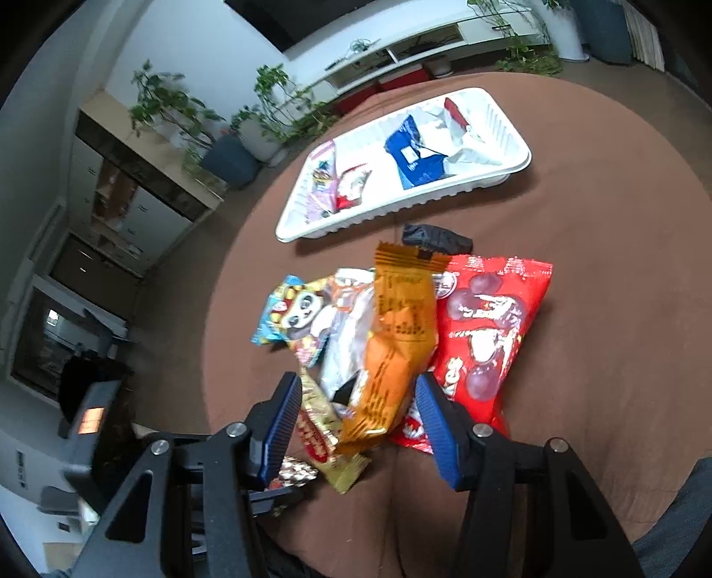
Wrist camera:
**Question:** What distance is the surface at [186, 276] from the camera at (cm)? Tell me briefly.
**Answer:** Around 224.0 cm.

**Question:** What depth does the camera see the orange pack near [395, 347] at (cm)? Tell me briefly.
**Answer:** 12.4 cm or so.

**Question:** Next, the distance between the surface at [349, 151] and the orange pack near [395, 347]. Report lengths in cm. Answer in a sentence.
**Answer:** That's roughly 32.1 cm.

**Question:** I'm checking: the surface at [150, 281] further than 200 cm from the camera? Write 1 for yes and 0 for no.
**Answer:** 1

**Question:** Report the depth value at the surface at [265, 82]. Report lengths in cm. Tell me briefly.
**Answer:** 135.9 cm from the camera.

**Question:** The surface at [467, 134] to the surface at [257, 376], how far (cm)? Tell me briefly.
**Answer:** Roughly 28.5 cm in a straight line.

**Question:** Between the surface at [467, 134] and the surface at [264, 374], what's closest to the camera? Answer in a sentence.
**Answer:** The surface at [467, 134] is closer to the camera.

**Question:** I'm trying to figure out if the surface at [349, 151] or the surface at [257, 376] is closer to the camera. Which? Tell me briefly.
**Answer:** Closer: the surface at [257, 376]

